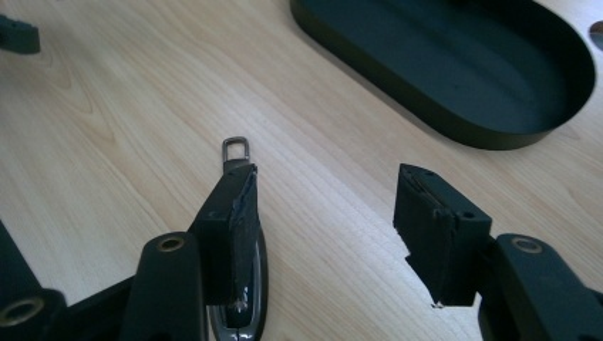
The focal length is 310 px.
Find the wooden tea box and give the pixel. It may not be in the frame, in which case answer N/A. N/A
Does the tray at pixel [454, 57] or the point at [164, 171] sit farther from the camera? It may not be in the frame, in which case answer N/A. tray at pixel [454, 57]
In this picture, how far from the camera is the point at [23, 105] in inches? 11.0
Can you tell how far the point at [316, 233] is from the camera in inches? 9.1
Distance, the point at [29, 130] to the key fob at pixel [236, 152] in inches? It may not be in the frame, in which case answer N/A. 7.3
